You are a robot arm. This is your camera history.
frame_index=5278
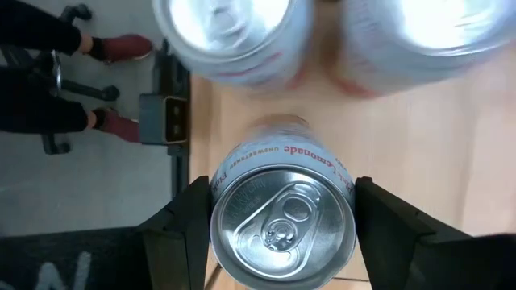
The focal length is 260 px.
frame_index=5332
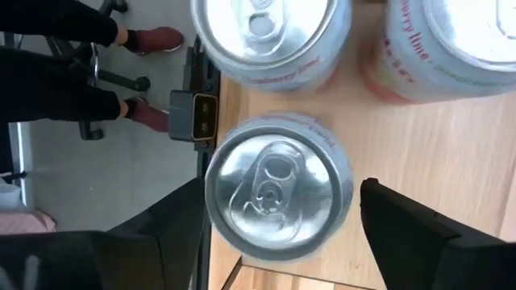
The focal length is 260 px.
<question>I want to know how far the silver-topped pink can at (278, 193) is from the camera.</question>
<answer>Somewhere near 0.095 m.</answer>
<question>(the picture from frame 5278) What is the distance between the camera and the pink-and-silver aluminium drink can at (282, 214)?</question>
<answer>Estimated at 0.097 m.</answer>
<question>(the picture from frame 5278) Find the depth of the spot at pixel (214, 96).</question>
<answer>Its depth is about 0.271 m.</answer>
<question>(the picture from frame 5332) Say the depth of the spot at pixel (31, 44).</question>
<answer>That's 1.287 m.</answer>
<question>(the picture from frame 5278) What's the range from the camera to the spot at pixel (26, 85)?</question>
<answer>Around 0.881 m.</answer>
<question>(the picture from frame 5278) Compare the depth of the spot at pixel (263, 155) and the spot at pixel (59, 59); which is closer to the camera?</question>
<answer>The nearer one is the spot at pixel (263, 155).</answer>
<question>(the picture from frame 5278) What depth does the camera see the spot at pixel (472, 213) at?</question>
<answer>Close to 0.248 m.</answer>
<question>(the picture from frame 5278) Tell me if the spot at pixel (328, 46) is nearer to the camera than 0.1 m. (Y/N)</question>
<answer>N</answer>
